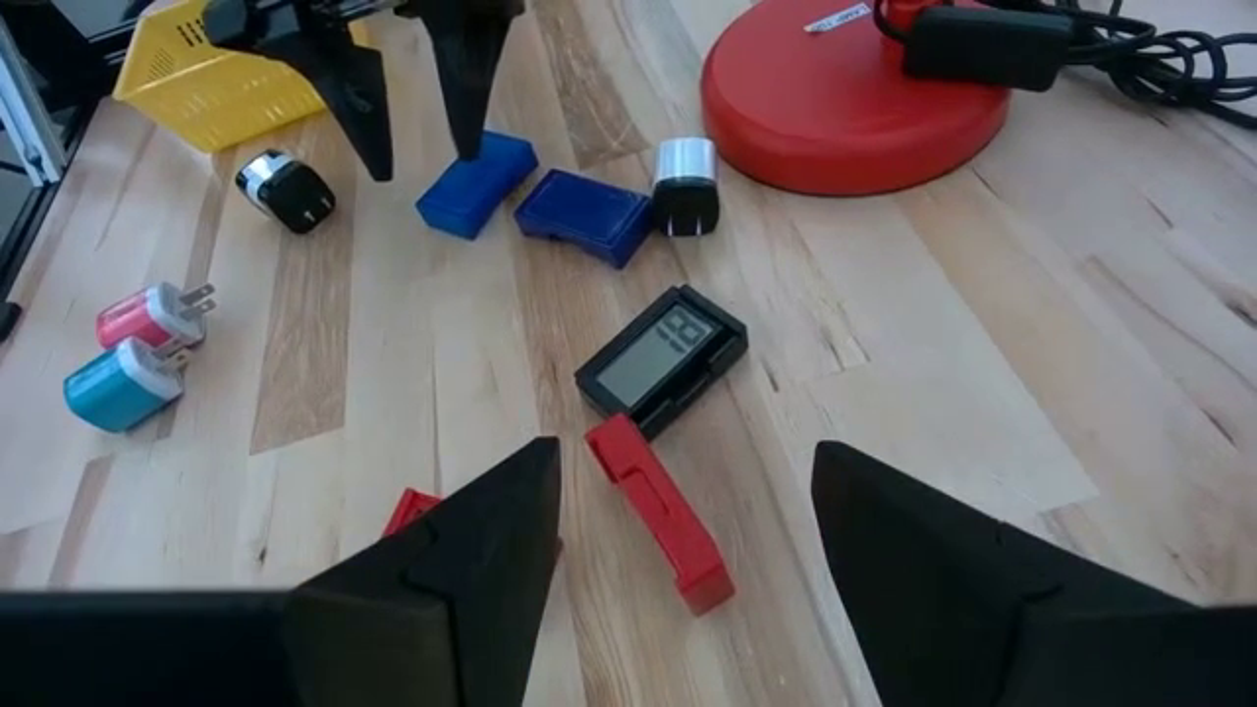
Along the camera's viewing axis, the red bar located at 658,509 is 19 centimeters out.
